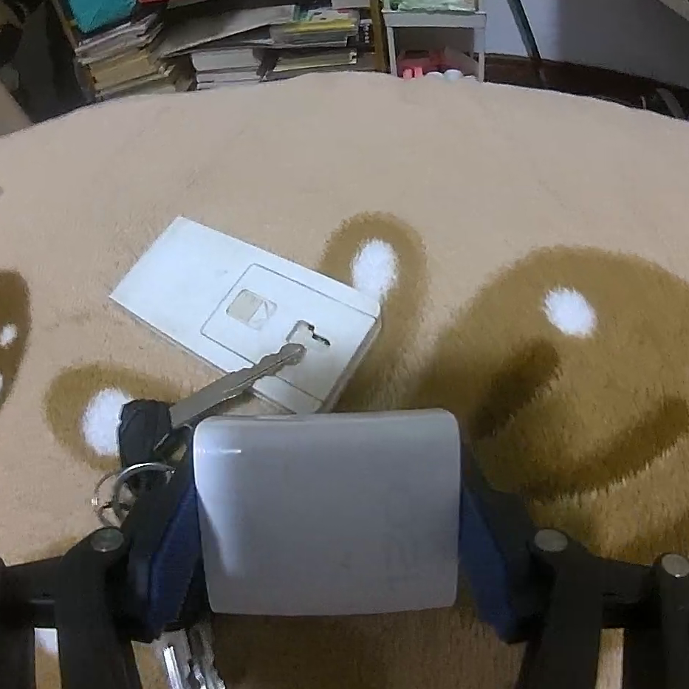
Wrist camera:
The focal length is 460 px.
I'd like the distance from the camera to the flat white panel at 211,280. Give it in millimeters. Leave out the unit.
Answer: 170
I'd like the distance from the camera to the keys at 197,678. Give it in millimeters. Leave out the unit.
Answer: 106
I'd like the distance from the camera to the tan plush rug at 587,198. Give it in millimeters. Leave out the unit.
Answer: 185
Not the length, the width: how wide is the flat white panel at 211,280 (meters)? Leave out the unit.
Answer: 0.048
